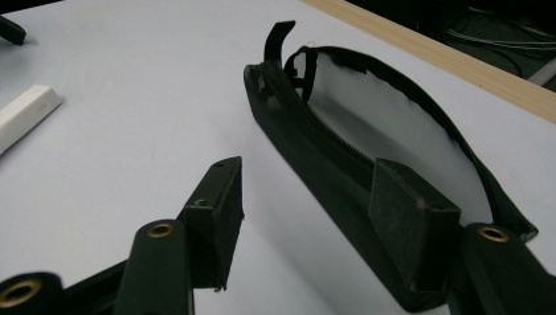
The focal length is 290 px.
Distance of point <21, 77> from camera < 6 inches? no
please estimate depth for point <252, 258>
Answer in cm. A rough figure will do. Point <252, 258> sits about 19 centimetres away.
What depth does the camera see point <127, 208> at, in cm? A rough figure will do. The camera is 21 centimetres from point <127, 208>.
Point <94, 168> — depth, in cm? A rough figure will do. Point <94, 168> sits about 24 centimetres away.
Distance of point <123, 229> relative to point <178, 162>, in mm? Estimated: 66 millimetres.
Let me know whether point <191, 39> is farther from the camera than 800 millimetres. no
